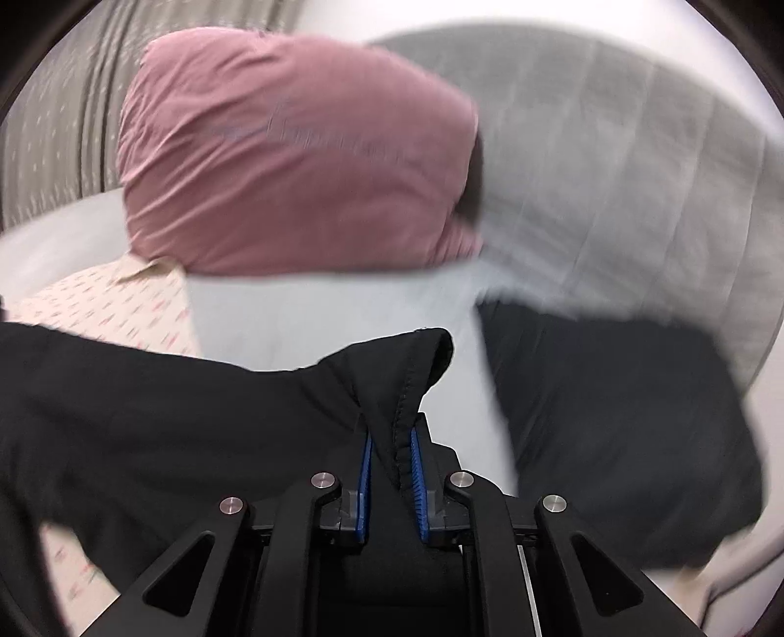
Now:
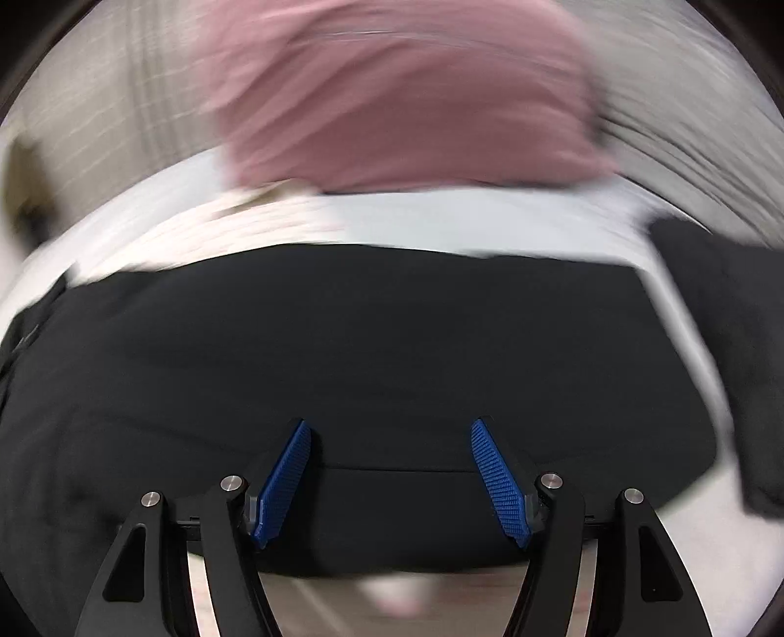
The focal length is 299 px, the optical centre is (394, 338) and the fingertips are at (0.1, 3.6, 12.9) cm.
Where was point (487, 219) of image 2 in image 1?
[322, 308]
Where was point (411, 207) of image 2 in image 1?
[256, 297]
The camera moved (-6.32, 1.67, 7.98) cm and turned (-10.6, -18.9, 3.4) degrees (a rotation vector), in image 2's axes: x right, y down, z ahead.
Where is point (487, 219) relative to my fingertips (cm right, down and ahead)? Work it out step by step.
Match in image 1: (322, 308)
Lens distortion: too large to triangulate
Estimated depth ≈ 26.1 cm
Right of the camera ≈ 9.0 cm
Down from the camera ≈ -11.5 cm
Offset = (right, down, depth) - fingertips = (9.0, -11.5, 26.1) - (0.1, 3.6, 12.9) = (8.9, -15.1, 13.2) cm
Would the fingertips close on that exact spot? no
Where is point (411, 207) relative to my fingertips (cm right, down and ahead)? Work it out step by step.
Match in image 1: (256, 297)
Lens distortion: too large to triangulate
Estimated depth ≈ 28.2 cm
Right of the camera ≈ 1.8 cm
Down from the camera ≈ -13.3 cm
Offset = (right, down, depth) - fingertips = (1.8, -13.3, 28.2) - (0.1, 3.6, 12.9) = (1.7, -16.9, 15.3) cm
Would the fingertips close on that exact spot? no
